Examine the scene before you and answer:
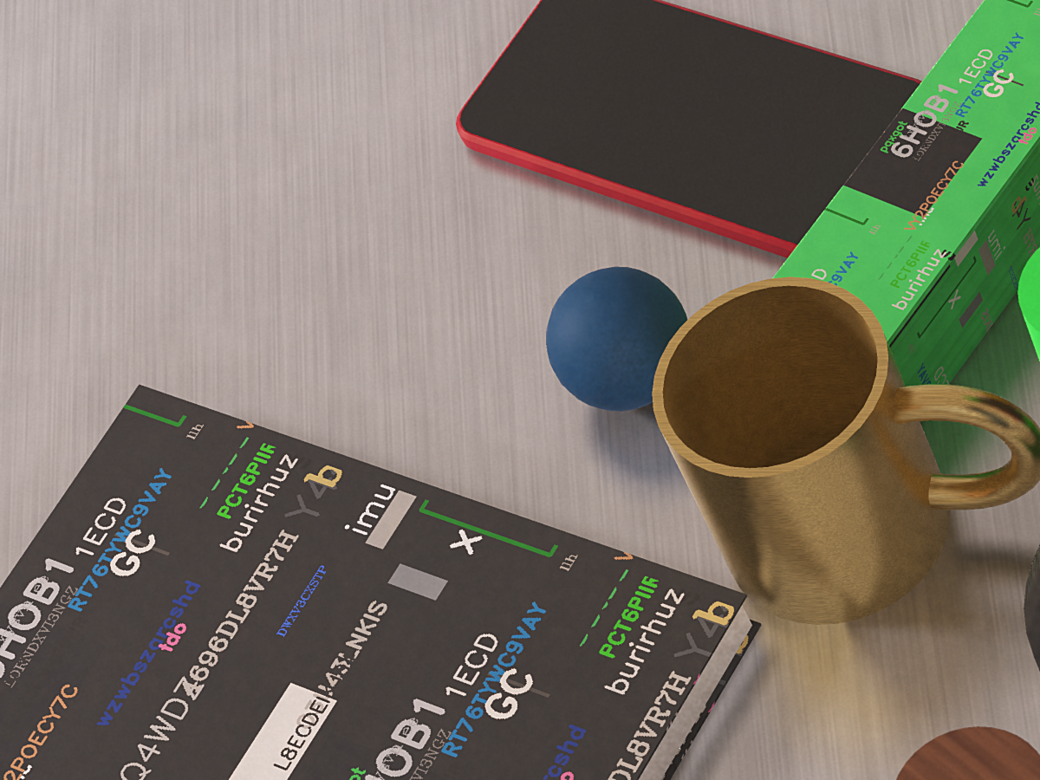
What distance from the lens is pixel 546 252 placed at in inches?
48.76

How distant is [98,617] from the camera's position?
1188 millimetres

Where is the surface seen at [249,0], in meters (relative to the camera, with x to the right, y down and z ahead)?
(-0.091, -0.131, 1.343)

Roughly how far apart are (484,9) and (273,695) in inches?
10.63

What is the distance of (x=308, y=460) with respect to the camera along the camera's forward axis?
47.17 inches

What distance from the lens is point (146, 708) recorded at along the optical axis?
1163 mm

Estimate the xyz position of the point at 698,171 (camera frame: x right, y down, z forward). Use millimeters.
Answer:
(55, -67, 1227)

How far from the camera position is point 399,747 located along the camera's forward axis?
1.127 meters

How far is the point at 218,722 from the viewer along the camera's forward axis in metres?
1.152

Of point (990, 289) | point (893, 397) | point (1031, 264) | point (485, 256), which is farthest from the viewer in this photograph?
point (485, 256)

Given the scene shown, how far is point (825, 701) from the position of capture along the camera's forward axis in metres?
1.112

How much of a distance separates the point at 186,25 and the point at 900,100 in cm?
26.3

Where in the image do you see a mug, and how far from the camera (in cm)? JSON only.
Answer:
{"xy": [844, 496], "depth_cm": 108.1}

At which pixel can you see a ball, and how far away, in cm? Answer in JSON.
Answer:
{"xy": [612, 336], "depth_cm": 116.1}

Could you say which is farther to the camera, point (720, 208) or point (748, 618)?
point (720, 208)

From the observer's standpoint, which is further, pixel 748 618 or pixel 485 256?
pixel 485 256

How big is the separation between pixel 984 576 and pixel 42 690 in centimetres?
28.0

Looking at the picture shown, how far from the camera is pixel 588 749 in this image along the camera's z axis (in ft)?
3.634

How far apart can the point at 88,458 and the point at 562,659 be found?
0.183 metres
